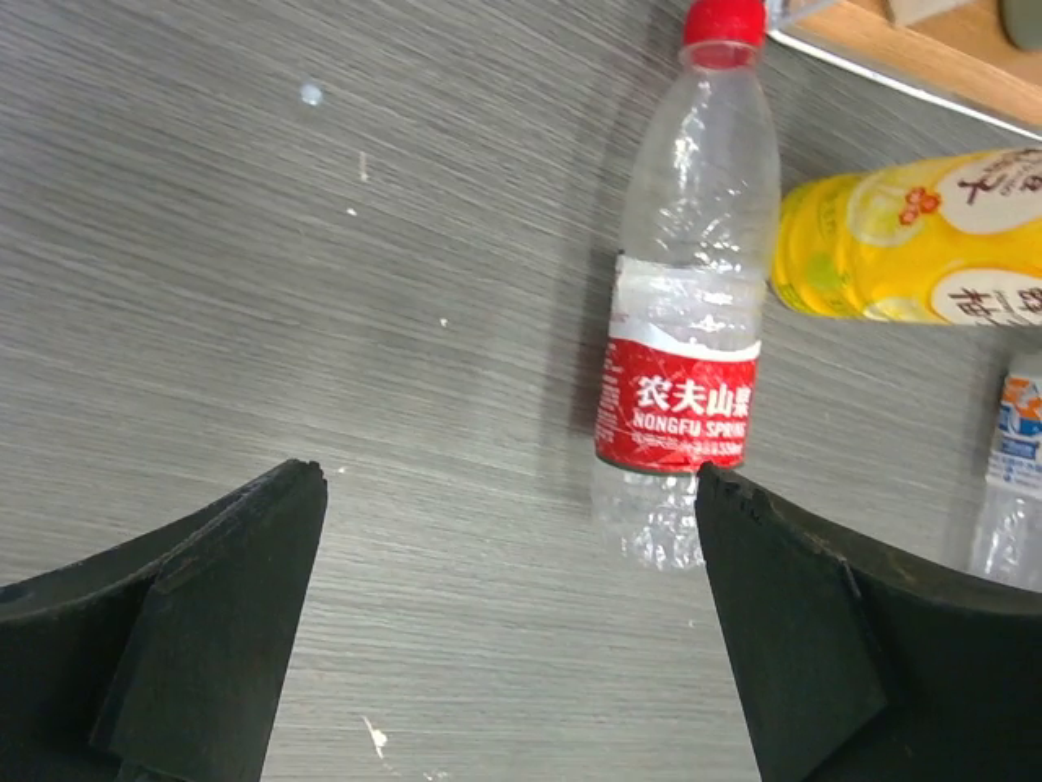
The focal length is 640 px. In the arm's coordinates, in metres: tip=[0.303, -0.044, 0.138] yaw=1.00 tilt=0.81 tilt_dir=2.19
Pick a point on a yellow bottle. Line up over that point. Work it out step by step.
Yellow bottle: pixel (932, 240)
Where the gripper would land: (400, 401)
Error right in the image ~ 0.179 m
Error up in the image ~ 0.063 m
Image right, in the arm's axes = (cos(yaw), sin(yaw)) = (cos(1.00), sin(1.00)) = (0.540, 0.841)
Image up, in the arm's axes = (-sin(yaw), cos(yaw)) = (-0.841, 0.540)
Move = error right * image right + error up * image up = 0.179 * (0.540, 0.841) + 0.063 * (-0.841, 0.540) = (0.044, 0.185) m
New position = tip + move = (0.303, -0.044) + (0.044, 0.185) = (0.347, 0.141) m
Distance to move = sqrt(0.044**2 + 0.185**2) = 0.190 m
Lined up to begin with (within 0.02 m)? 0.190 >= 0.02, so no
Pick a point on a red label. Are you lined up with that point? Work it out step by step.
Red label: pixel (674, 411)
Where the gripper would land: (400, 401)
Error right in the image ~ 0.094 m
Error up in the image ~ -0.002 m
Image right, in the arm's axes = (cos(yaw), sin(yaw)) = (cos(1.00), sin(1.00)) = (0.540, 0.841)
Image up, in the arm's axes = (-sin(yaw), cos(yaw)) = (-0.841, 0.540)
Move = error right * image right + error up * image up = 0.094 * (0.540, 0.841) + (-0.002) * (-0.841, 0.540) = (0.052, 0.078) m
New position = tip + move = (0.303, -0.044) + (0.052, 0.078) = (0.355, 0.034) m
Distance to move = sqrt(0.052**2 + 0.078**2) = 0.094 m
Lined up (within 0.02 m)? 0.094 >= 0.02, so no
